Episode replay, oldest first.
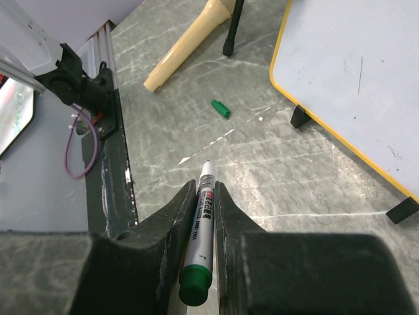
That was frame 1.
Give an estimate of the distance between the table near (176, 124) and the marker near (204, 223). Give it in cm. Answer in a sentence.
They're about 36.7 cm apart.
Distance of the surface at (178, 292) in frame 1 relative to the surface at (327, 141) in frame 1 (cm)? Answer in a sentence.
I'd say 28.5 cm.
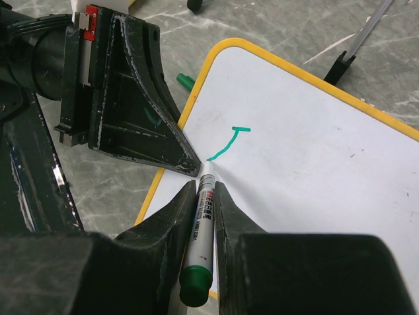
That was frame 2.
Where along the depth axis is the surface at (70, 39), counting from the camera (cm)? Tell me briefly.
Maybe 16.5 cm.
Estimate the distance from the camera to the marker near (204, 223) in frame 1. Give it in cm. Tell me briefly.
Somewhere near 11.0 cm.
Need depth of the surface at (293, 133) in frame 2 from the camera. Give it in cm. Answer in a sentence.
It's 17.6 cm away.
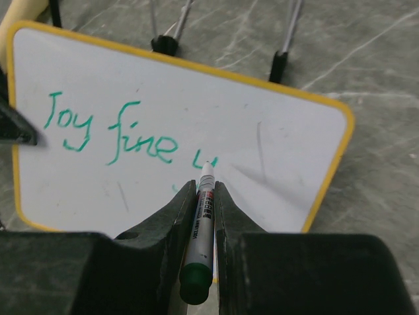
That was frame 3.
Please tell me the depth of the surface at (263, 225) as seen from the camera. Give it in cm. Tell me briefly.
Maybe 23.4 cm.
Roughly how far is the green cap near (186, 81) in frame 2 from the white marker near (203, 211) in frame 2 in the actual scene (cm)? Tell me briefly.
About 22.9 cm apart.
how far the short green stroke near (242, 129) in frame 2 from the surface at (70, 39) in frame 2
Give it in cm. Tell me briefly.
~12.6 cm
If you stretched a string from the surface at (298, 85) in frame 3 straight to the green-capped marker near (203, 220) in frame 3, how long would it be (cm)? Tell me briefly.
Roughly 25.0 cm in a straight line.
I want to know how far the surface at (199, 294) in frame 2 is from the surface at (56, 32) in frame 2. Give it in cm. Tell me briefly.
19.8 cm or so.
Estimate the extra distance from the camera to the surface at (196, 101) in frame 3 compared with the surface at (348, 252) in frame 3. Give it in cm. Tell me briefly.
Approximately 18.0 cm.
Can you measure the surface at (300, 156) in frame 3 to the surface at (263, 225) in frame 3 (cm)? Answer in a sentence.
My estimate is 7.1 cm.
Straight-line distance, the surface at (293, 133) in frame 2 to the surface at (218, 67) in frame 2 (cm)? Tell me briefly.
About 6.8 cm, straight-line.
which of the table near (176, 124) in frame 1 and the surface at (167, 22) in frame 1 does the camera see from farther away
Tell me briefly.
The surface at (167, 22) in frame 1.
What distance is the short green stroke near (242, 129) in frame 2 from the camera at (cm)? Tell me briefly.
18.6 cm, roughly.
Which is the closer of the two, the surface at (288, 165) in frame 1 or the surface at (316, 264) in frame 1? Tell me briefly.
the surface at (316, 264) in frame 1
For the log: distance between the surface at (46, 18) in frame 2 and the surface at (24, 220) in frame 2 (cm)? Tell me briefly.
~28.4 cm
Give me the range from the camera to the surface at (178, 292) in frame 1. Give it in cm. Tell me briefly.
Depth: 8.4 cm.
